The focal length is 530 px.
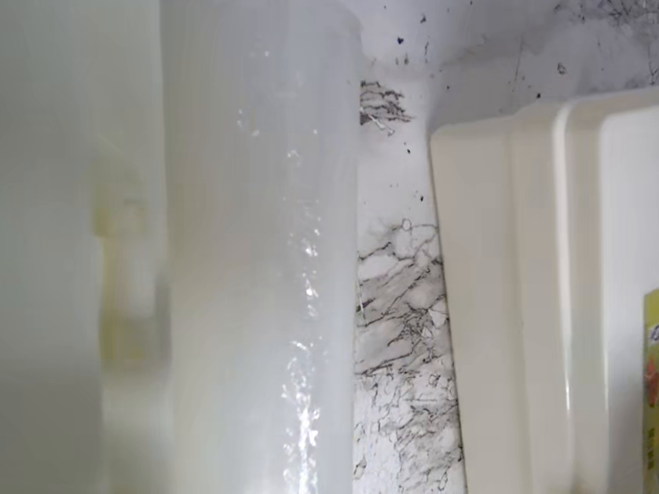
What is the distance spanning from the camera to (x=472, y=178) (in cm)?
20.0

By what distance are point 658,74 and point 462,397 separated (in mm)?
244

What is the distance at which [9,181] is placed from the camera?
0.082 m

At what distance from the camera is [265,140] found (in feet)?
0.419

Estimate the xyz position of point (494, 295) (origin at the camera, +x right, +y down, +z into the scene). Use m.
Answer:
(0.066, 0.018, 0.200)

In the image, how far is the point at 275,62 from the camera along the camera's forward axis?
0.419ft

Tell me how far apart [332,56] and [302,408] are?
84 millimetres

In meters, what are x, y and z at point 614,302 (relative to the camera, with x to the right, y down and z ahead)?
(0.091, 0.017, 0.157)

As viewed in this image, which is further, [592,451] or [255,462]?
[592,451]

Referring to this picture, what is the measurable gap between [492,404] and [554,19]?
0.184 m

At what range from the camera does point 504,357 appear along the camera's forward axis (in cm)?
20.3

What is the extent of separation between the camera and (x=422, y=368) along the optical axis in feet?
0.785

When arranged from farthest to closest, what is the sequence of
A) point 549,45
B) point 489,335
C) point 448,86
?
1. point 549,45
2. point 448,86
3. point 489,335

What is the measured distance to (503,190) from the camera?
0.600 ft

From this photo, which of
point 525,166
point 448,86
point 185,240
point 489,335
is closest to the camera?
point 185,240

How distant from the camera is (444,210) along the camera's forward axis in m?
0.224

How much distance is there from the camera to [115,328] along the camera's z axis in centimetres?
9.7

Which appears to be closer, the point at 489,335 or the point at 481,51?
the point at 489,335

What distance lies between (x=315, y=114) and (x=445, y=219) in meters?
0.106

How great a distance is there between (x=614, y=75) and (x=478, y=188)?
0.168 m

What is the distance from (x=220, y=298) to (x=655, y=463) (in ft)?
0.572

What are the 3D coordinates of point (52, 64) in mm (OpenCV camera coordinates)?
(-40, -25, 85)

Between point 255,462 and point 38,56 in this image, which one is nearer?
point 38,56
